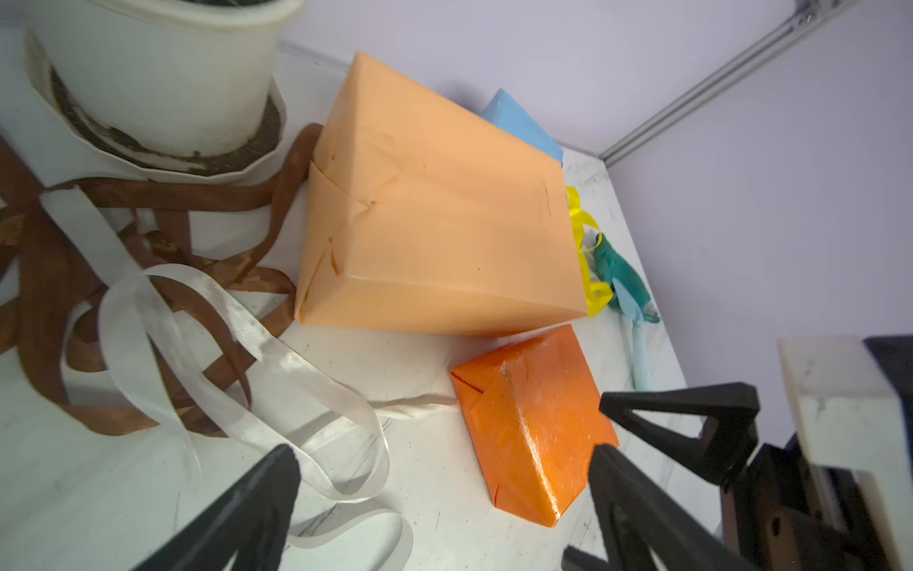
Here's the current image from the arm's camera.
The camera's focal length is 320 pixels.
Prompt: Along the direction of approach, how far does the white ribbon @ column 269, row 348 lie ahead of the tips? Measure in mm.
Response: 147 mm

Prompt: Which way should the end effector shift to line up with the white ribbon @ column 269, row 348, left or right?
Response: left

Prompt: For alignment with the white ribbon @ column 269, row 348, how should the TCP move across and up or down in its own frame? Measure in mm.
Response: 146 mm to the left and 75 mm down

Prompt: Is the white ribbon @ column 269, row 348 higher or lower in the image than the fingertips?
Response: higher

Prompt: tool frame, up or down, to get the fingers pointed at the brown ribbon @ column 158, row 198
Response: up

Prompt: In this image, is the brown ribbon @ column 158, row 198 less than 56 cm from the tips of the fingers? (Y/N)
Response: Y

